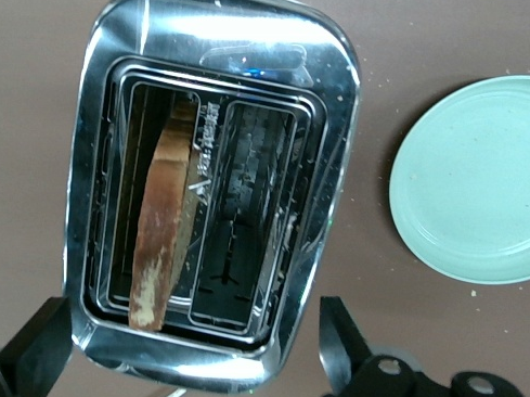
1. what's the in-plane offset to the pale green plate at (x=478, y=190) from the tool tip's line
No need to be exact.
Right by 253 millimetres and up by 0 millimetres.
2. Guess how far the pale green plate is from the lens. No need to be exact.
Approximately 398 millimetres.
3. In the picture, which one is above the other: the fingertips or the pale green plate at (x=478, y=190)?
The pale green plate at (x=478, y=190).
